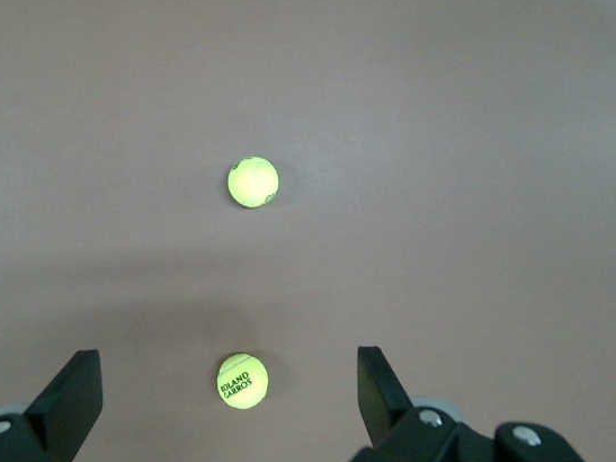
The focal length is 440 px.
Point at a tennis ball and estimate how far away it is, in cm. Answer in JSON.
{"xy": [241, 375], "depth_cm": 55.5}
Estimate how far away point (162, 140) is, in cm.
61.4
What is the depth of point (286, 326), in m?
0.62
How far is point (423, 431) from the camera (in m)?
0.10
